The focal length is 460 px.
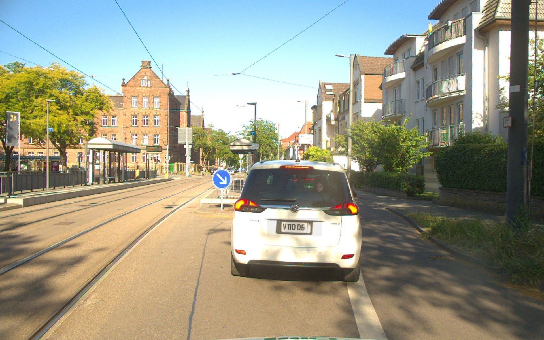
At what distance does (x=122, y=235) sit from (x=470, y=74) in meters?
21.6

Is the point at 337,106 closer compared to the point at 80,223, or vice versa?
the point at 80,223

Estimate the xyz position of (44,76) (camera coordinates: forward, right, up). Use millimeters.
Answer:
(53231, -27018, 10007)

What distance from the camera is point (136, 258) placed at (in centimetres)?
776

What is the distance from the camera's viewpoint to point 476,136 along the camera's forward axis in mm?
19127

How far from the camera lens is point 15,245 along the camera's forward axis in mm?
8944

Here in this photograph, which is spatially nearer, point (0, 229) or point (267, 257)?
point (267, 257)

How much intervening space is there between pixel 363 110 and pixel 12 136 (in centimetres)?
3543

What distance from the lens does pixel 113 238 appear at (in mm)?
9960

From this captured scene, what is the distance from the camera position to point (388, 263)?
25.4ft

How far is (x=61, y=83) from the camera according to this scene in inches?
2204

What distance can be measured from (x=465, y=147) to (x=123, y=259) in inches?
539

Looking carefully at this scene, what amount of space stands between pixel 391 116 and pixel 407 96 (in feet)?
7.41

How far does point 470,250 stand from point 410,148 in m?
19.6

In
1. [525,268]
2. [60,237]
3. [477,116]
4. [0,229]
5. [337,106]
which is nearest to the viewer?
[525,268]

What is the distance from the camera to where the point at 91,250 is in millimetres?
8416

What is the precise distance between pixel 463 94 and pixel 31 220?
22.4 metres

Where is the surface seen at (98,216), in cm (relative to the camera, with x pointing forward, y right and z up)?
(1443, -561, -147)

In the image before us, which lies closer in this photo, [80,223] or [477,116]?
[80,223]

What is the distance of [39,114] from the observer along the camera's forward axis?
51189 mm

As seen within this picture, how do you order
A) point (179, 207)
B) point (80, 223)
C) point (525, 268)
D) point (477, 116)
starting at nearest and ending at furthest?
point (525, 268) < point (80, 223) < point (179, 207) < point (477, 116)

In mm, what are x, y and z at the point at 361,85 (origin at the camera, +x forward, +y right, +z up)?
(49922, 9233, 8456)

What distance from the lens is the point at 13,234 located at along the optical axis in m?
10.5
